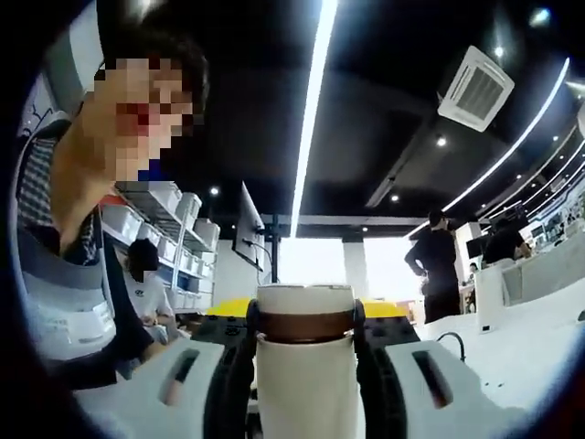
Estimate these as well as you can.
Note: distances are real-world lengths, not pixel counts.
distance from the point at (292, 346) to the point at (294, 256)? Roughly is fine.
4.9 m
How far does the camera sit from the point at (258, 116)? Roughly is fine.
2.2 m
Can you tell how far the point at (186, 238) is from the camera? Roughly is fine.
2.5 m
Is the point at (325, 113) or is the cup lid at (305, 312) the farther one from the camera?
the point at (325, 113)
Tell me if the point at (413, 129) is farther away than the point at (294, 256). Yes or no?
no
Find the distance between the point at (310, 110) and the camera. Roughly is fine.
1.7 m
